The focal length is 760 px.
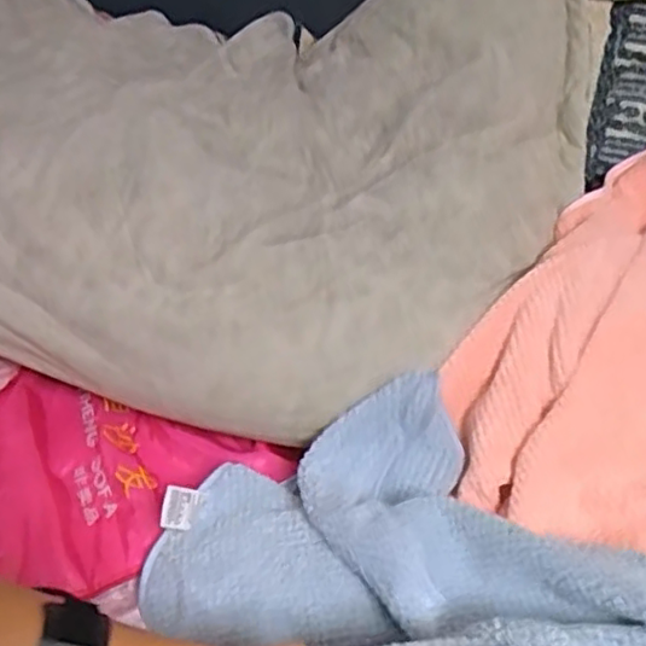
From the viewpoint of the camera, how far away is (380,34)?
0.71 metres

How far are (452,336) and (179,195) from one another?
249mm

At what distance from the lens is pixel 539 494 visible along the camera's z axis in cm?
56.2

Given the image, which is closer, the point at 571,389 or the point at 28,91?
the point at 571,389

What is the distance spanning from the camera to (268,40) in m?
0.78

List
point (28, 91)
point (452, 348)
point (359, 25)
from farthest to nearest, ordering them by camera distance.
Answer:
point (359, 25) → point (28, 91) → point (452, 348)

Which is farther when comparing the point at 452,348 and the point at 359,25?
the point at 359,25

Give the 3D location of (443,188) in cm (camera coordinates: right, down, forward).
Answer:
(9.7, -10.8, 63.8)

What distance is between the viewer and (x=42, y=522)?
0.60 metres

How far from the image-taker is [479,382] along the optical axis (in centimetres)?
59.5

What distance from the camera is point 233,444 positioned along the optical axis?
0.66 meters

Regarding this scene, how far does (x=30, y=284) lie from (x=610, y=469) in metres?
0.48

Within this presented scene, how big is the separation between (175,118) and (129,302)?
156mm

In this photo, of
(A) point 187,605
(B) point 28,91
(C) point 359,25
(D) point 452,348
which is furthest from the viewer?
(C) point 359,25

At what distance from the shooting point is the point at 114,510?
0.62 metres

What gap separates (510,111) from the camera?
68.1cm

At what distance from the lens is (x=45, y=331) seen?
624 mm

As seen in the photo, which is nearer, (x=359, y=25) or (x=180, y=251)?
(x=180, y=251)

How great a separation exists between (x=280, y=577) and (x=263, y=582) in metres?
0.01

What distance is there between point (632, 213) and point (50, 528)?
58.5 cm

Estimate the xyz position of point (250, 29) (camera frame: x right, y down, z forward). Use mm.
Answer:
(-75, -294, 777)

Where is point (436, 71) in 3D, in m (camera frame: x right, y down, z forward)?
(0.096, -0.217, 0.683)

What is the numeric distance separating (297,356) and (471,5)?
1.150 feet
